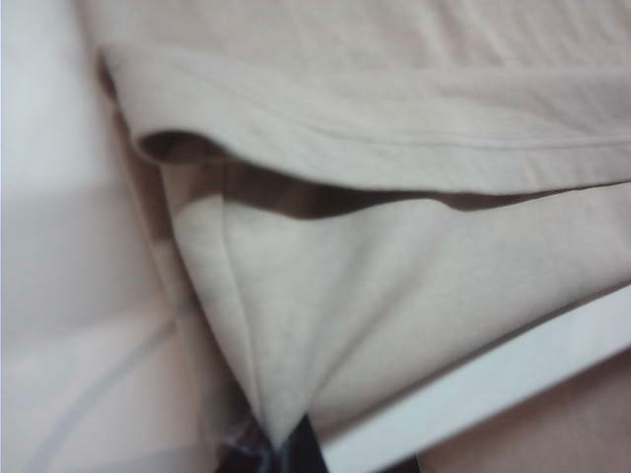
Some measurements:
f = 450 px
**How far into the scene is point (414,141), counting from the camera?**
15.7 cm.

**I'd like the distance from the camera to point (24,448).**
11.8 cm.

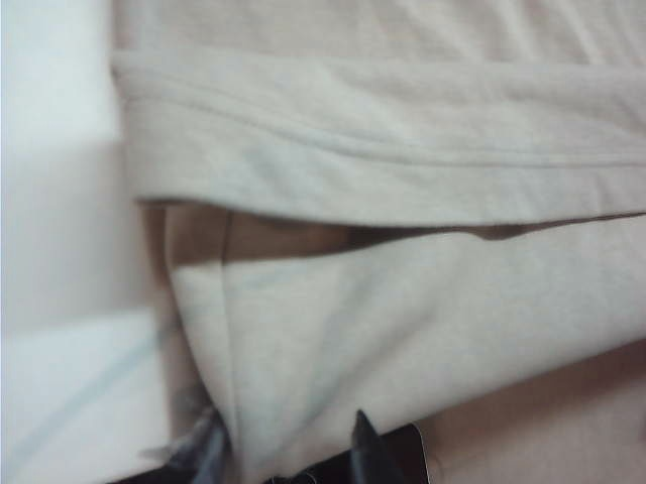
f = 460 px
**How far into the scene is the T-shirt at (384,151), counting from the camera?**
14.2 cm.

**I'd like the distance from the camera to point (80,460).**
10.9 cm.

